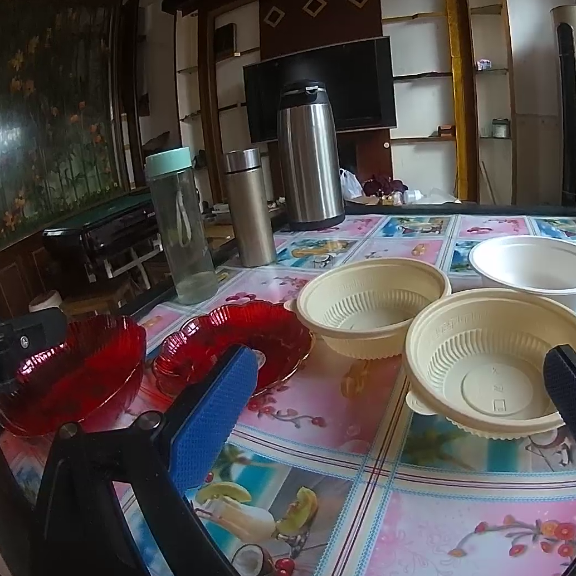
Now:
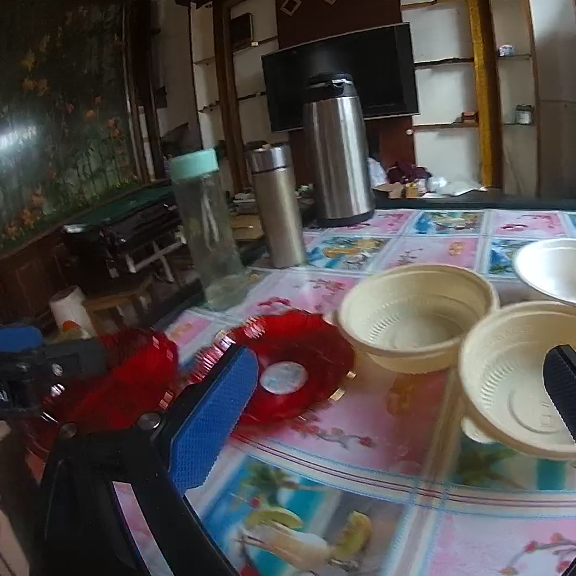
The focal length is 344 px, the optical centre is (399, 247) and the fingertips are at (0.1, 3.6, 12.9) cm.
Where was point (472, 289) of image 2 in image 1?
[428, 281]
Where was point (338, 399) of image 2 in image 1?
[294, 382]
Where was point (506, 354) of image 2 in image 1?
[457, 339]
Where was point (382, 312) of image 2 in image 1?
[342, 303]
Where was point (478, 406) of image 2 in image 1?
[429, 388]
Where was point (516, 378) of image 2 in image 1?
[469, 363]
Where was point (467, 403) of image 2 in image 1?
[416, 384]
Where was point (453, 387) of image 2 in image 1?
[405, 371]
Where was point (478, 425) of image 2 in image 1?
[430, 407]
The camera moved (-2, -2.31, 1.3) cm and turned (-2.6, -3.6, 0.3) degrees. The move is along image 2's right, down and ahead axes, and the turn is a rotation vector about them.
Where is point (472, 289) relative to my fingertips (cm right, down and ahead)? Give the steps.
Match in image 1: (428, 281)
Lens distortion: small
Without the rotation = (428, 281) rotated by (2.6, 3.6, -0.3) degrees = (450, 265)
Shift in y = 265 - 289 = -24 px
Pixels from centre = 265 - 247 = 18 px
Depth = (focal length × move down - pixels from centre × move ahead) / shift = (344 × (-2.31) - 18 × 1.3) / (-24) = (-794.64 - 23.4) / (-24) = -818.04 / (-24) = 34.1 cm
Right of the camera ≈ 7.3 cm
Down from the camera ≈ 4.3 cm
Offset = (right, down, depth) - fingertips = (7.3, 4.3, 34.1) - (0.1, 3.6, 12.9) = (7.2, 0.7, 21.2) cm
Between the fingers? no
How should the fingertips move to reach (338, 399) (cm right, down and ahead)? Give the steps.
Match in image 1: (294, 382)
Lens distortion: large, but it mostly cancels out here
Without the rotation = (294, 382) rotated by (2.6, 3.6, -0.3) degrees = (319, 363)
Shift in y = 363 - 399 = -36 px
Pixels from centre = 363 - 247 = 116 px
Depth = (focal length × move down - pixels from centre × move ahead) / shift = (344 × (-2.31) - 116 × 1.3) / (-36) = (-794.64 - 150.8) / (-36) = -945.44 / (-36) = 26.3 cm
Right of the camera ≈ -5.1 cm
Down from the camera ≈ 12.6 cm
Offset = (right, down, depth) - fingertips = (-5.1, 12.6, 26.3) - (0.1, 3.6, 12.9) = (-5.2, 9.0, 13.4) cm
Between the fingers? no
